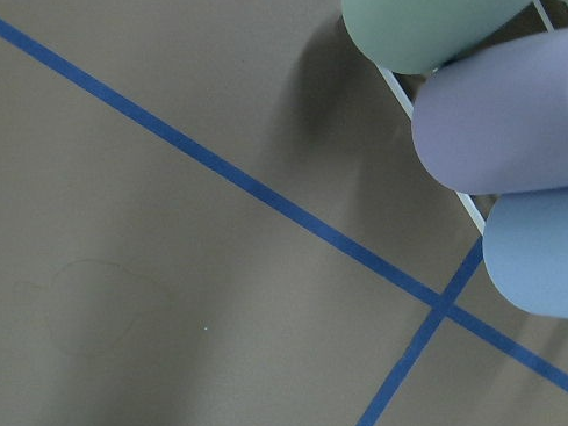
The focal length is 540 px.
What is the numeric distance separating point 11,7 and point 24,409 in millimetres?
264

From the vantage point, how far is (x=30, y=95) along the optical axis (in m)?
0.340

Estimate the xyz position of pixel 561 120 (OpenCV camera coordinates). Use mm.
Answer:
(108, -36, 215)

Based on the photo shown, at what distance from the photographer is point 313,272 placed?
13.75 inches

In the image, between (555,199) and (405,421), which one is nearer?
(555,199)

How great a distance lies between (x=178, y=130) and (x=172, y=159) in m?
0.019

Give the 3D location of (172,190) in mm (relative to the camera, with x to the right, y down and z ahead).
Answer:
(-72, -14, 345)

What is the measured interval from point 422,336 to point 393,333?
1.9cm

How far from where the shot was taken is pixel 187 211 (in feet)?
1.134

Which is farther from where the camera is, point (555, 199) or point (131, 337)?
point (131, 337)

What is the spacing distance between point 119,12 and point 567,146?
0.890ft

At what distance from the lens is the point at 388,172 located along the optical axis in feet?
1.147

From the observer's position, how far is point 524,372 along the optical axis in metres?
0.355

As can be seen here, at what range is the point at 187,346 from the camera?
347mm

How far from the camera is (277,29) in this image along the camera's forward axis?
0.345m

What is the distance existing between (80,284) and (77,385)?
0.067 metres

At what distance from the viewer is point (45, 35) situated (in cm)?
34.0

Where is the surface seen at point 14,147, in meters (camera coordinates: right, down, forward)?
(-0.176, -0.043, 0.341)

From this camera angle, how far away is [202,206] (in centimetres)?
34.6

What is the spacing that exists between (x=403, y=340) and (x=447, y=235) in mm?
74

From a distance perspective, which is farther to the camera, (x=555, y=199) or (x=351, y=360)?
(x=351, y=360)
